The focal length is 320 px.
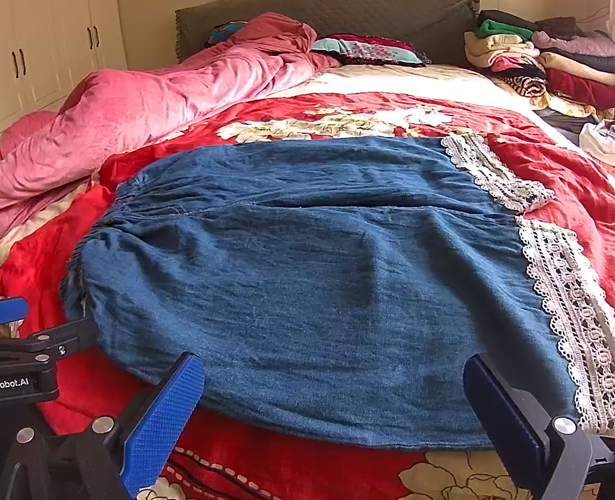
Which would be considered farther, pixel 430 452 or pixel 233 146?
pixel 233 146

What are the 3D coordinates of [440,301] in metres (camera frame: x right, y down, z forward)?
(0.088, 0.034, 0.199)

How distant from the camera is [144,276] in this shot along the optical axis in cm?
24.8

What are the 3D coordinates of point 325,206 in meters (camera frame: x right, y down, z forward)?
(0.016, -0.038, 0.283)

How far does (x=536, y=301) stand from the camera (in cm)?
18.7

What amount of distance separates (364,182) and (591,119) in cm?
170.6

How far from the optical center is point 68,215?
1.256 feet

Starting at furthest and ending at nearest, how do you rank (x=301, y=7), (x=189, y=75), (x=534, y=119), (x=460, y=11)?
(x=301, y=7) > (x=460, y=11) > (x=189, y=75) > (x=534, y=119)

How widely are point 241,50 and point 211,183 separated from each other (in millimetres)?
963

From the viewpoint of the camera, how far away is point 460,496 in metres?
0.132

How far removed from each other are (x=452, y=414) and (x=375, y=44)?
183.1 cm

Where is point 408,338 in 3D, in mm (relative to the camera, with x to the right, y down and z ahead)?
(61, 54, 184)

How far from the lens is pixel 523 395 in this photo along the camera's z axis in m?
0.070

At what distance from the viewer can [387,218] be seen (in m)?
0.269

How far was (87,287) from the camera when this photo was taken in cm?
22.3

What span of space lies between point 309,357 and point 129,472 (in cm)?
13.9

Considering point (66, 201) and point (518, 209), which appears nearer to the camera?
point (518, 209)

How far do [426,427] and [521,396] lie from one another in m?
0.095

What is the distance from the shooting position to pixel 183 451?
17.2 cm

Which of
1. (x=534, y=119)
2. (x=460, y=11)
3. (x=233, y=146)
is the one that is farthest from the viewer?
(x=460, y=11)

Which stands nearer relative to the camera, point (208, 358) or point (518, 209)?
point (208, 358)

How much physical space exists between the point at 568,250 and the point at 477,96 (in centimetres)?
75.9

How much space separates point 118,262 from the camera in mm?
250
